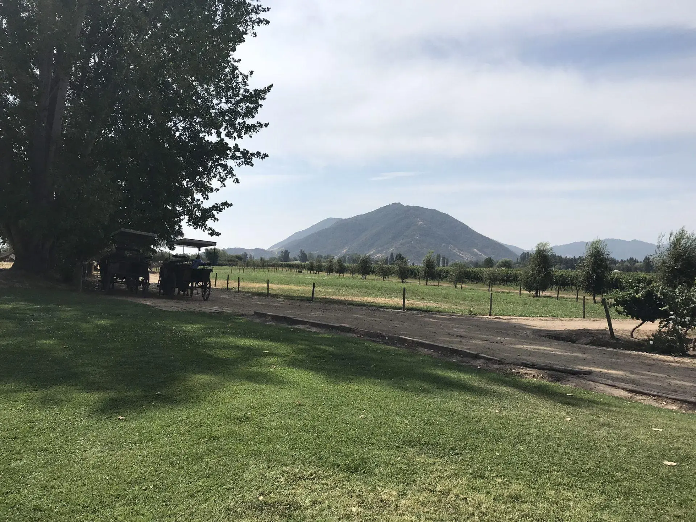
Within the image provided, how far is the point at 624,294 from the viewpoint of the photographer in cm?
1595

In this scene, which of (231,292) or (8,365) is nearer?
(8,365)

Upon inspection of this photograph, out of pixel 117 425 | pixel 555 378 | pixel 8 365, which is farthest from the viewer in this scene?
pixel 555 378

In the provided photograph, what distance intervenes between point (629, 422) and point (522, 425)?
1.53 meters

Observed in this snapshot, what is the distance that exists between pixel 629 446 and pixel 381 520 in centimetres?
303

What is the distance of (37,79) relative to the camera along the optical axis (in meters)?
19.5

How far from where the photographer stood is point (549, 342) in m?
13.2

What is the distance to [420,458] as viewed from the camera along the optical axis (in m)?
3.68

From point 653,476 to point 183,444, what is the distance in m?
4.11

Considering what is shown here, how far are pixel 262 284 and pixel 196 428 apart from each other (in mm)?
42655

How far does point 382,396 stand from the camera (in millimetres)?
5430

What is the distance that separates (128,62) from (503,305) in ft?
94.9

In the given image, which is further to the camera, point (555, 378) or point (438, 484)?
point (555, 378)

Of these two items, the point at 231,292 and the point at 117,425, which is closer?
the point at 117,425

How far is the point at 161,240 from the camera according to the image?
22750mm

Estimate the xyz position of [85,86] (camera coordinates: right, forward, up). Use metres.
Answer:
(-13.62, 21.41, 9.02)

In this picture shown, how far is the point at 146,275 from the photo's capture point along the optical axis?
2012 centimetres

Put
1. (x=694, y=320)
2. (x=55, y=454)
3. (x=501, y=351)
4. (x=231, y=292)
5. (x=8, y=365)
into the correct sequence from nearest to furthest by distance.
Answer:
(x=55, y=454), (x=8, y=365), (x=501, y=351), (x=694, y=320), (x=231, y=292)

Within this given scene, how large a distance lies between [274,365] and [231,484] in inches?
147

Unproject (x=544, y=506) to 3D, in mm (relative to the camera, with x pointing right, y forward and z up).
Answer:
(1448, 3051, -1809)

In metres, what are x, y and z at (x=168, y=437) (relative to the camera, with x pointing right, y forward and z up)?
(-1.65, 3.80, -1.62)

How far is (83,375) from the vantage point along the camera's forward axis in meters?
5.57

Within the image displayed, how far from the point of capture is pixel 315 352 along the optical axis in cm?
819
